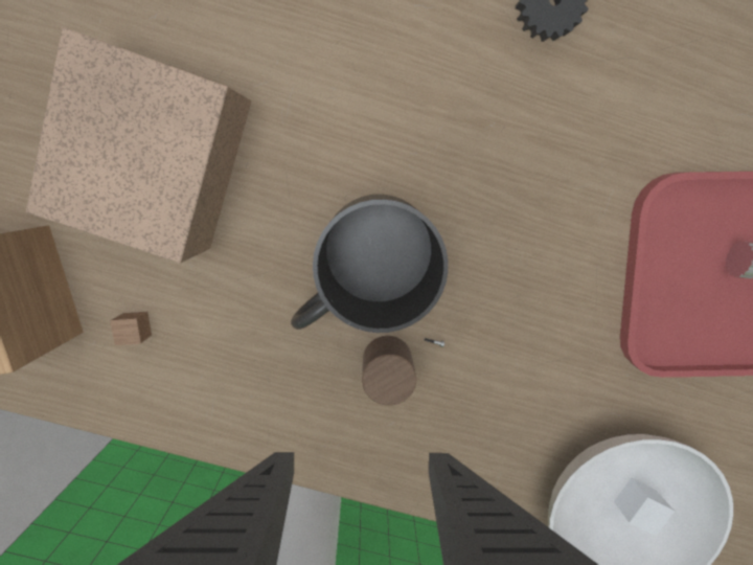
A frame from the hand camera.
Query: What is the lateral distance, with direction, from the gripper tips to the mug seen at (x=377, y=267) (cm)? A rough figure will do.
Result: right: 1 cm
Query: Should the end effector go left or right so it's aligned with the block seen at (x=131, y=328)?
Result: left
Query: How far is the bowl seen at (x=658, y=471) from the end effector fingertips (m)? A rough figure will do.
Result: around 0.43 m
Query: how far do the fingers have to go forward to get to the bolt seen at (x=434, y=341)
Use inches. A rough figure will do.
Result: around 11 in
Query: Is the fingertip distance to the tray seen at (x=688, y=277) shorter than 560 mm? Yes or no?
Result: yes
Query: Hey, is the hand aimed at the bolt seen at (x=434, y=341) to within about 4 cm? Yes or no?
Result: no
